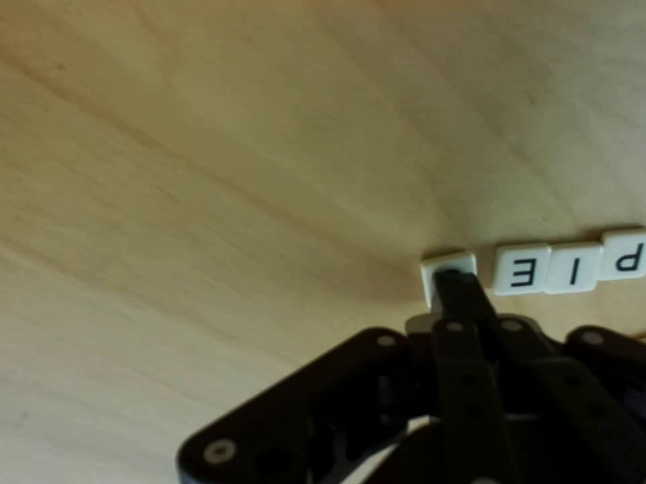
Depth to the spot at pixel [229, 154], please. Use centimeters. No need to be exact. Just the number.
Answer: 15
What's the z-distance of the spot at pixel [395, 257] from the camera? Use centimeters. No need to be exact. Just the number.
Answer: 17
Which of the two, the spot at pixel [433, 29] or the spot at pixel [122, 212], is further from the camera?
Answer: spot at pixel [122, 212]
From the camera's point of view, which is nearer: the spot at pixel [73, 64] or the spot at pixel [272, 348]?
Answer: spot at pixel [73, 64]
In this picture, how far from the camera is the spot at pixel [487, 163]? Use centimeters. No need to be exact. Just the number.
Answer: 15
